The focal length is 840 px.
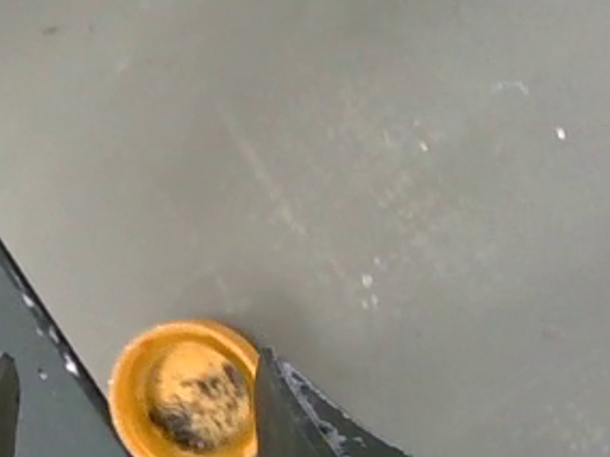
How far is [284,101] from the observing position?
0.219 m

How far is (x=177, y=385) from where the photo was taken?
21.3 cm

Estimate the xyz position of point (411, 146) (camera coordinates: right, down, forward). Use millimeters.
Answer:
(25, -20, 213)

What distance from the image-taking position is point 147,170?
22.4 cm

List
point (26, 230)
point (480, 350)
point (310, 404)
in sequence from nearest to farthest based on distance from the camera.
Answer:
point (310, 404) < point (480, 350) < point (26, 230)

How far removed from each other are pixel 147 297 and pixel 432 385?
0.248 ft

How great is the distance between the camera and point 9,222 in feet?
0.753

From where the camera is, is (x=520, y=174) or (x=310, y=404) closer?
(x=310, y=404)

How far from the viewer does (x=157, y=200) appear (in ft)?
0.731

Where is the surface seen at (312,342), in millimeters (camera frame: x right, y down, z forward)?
(1, 29, 214)

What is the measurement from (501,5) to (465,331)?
7.8 centimetres

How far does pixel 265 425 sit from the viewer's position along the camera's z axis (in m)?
0.135

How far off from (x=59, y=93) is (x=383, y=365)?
0.375ft

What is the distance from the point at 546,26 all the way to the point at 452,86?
2.5cm

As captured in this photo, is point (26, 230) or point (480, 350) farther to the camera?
point (26, 230)

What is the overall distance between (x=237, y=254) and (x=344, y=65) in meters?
0.055

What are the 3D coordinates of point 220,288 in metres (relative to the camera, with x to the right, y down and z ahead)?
(-0.022, 0.016, 0.219)

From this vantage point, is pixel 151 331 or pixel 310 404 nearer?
pixel 310 404

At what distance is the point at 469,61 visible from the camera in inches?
8.34

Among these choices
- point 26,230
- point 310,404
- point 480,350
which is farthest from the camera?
point 26,230

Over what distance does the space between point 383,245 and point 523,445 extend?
0.185 feet

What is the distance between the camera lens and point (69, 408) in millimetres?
221

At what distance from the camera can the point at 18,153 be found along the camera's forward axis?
230 mm
